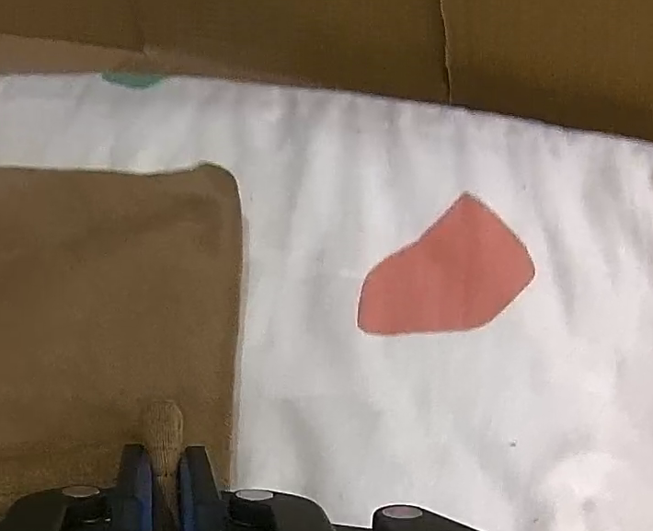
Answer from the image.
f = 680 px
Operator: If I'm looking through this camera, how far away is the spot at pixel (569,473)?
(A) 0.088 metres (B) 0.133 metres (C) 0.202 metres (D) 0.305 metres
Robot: (C)
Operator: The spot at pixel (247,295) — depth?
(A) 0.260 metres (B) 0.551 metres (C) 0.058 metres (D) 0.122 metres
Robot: (A)
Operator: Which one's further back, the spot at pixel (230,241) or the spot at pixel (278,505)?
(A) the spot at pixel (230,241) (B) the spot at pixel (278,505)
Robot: (A)
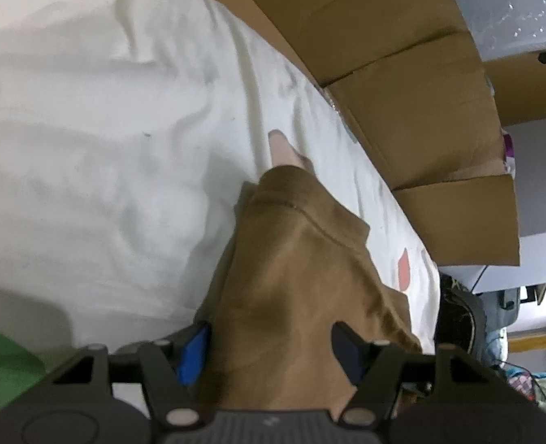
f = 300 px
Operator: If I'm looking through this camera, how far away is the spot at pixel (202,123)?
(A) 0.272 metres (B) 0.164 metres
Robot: (B)
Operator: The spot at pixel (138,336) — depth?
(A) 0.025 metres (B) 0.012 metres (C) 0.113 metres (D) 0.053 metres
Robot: (C)
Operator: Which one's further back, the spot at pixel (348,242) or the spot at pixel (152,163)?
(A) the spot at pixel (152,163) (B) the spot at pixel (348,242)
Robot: (B)
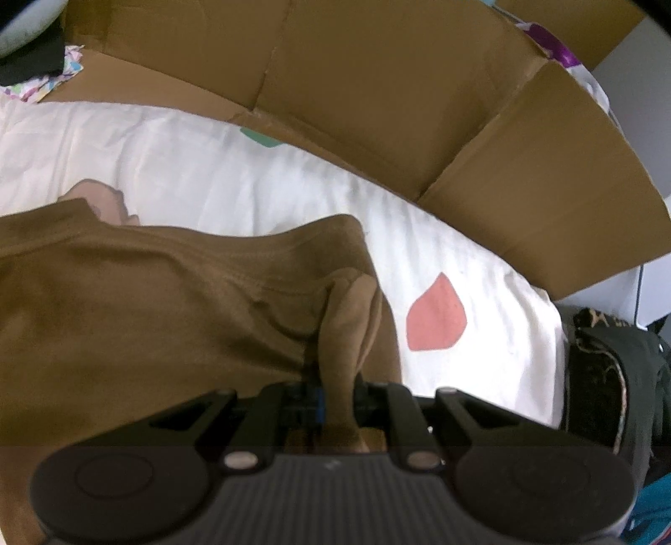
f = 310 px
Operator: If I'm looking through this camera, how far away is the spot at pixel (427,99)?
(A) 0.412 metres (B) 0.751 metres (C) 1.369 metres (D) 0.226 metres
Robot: (D)
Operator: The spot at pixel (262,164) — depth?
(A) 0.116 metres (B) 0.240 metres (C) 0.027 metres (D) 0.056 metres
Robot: (B)
